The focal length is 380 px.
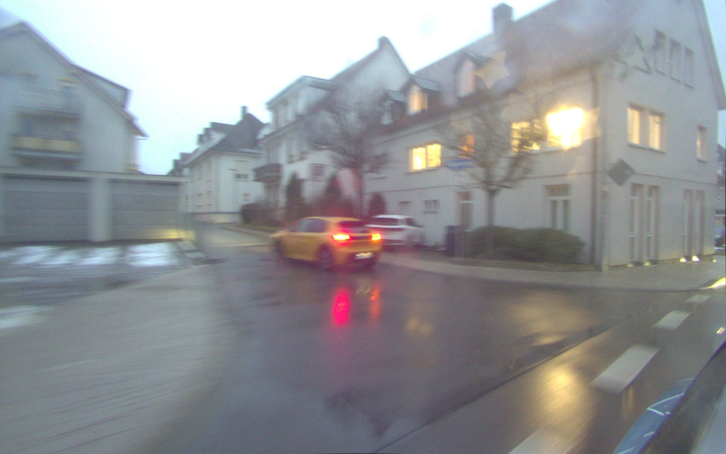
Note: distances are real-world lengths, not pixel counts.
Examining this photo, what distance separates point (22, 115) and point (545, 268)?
32.3 metres

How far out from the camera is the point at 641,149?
41.8 ft

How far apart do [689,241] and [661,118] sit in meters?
5.34

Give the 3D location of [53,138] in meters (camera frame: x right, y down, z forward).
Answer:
(-21.02, -5.58, 25.94)

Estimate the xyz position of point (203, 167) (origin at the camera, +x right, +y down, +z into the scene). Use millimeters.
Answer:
(-17245, -5889, 42001)

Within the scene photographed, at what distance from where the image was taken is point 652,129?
44.6ft

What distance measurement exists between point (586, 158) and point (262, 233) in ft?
55.9

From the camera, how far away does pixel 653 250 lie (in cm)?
1399

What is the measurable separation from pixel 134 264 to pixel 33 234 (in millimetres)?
6107

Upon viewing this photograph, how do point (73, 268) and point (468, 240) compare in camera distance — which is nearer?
point (73, 268)

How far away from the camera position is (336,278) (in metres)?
8.88

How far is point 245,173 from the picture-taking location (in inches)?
1565

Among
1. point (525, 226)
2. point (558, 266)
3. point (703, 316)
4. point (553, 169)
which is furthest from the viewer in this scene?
point (703, 316)

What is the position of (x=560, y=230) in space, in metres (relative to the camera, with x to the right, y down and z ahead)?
(6.58, 0.25, 12.22)

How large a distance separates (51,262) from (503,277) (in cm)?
1176

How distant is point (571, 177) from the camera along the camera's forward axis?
517 inches

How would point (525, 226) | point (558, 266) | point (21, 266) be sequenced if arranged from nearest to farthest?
point (21, 266) < point (558, 266) < point (525, 226)

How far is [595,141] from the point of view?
12.4 m

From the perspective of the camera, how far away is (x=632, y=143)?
40.9ft

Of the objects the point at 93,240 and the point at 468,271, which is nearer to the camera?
the point at 468,271

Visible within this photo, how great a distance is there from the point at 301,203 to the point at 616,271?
15.4 metres

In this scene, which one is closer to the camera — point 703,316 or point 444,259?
point 444,259

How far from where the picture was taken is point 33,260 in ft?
32.7
